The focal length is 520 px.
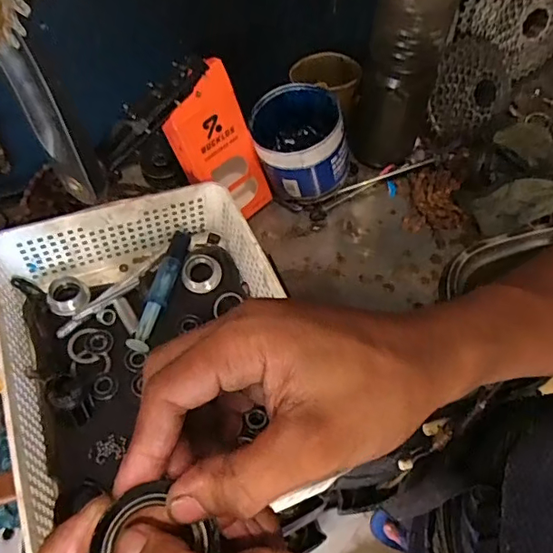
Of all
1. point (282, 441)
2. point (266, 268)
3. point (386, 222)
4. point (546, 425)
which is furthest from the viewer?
point (386, 222)

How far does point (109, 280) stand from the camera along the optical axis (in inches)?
22.96

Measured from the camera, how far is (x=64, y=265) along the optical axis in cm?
55.9

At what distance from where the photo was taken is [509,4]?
615mm

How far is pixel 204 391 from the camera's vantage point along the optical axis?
203 millimetres

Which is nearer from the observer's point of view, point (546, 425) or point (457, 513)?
point (546, 425)

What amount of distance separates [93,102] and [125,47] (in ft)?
0.241

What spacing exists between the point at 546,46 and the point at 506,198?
0.775 ft

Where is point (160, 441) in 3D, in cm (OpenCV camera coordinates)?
(-4.6, 6.5, 20.6)

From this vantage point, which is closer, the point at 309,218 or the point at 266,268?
the point at 266,268

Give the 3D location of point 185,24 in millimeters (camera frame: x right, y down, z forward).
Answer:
(-94, -261, 538)

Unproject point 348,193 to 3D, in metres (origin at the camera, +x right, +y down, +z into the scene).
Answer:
(0.089, -0.102, 0.638)

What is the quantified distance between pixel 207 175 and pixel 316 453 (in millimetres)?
414

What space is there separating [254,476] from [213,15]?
50.0 centimetres

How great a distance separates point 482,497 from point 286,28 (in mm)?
490

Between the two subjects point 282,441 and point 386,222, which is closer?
point 282,441

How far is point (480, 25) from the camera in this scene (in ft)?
2.071

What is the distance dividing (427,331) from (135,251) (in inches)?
16.98

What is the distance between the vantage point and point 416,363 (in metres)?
0.209

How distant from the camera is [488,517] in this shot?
0.369 metres

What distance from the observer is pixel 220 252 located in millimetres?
585

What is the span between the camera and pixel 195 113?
20.46 inches

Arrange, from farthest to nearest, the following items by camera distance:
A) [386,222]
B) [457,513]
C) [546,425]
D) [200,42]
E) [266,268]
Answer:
[386,222]
[200,42]
[266,268]
[457,513]
[546,425]
